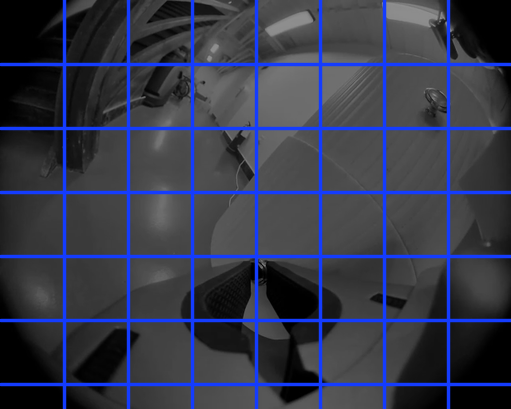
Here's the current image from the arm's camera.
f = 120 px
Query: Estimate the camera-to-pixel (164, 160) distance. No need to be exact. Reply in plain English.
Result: Around 0.63 m.
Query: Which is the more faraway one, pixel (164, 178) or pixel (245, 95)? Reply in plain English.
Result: Pixel (245, 95) sits farther back.
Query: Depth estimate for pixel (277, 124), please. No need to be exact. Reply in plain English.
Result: Close to 1.22 m.
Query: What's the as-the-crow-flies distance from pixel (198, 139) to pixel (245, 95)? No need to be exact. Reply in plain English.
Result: ~1.77 m
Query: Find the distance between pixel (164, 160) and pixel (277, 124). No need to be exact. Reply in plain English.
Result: Roughly 1.19 m in a straight line.
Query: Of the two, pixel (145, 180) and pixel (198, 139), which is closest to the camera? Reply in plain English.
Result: Pixel (145, 180), I think.
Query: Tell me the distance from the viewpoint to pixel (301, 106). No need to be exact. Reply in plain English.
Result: Somewhere near 1.05 m.
